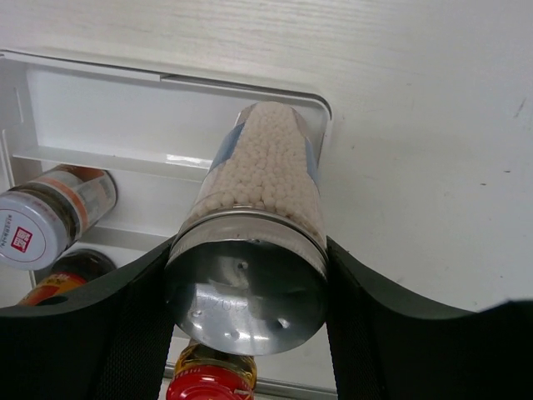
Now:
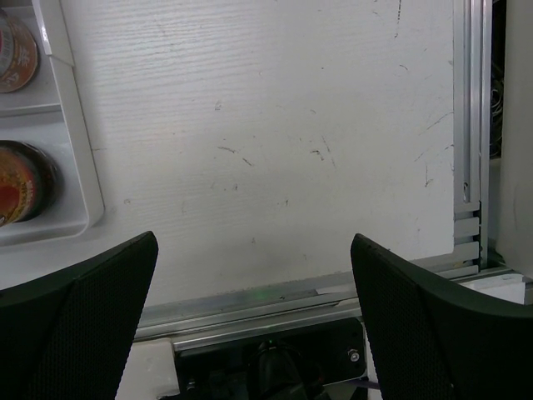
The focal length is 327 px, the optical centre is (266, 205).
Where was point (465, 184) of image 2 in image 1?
out of view
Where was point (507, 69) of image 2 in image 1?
out of view
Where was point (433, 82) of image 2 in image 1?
out of view
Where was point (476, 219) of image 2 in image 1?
out of view
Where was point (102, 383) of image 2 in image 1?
on the gripper
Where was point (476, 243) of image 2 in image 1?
out of view
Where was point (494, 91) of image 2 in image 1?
out of view
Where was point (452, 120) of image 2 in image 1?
out of view
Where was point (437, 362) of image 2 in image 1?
on the gripper
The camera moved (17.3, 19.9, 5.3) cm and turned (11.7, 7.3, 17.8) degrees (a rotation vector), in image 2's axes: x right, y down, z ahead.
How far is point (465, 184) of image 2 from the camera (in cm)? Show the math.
Match in image 1: out of view, so can't triangulate
Depth ≈ 37.1 cm
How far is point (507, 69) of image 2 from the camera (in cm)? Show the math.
Match in image 1: out of view, so can't triangulate
Depth ≈ 37.1 cm
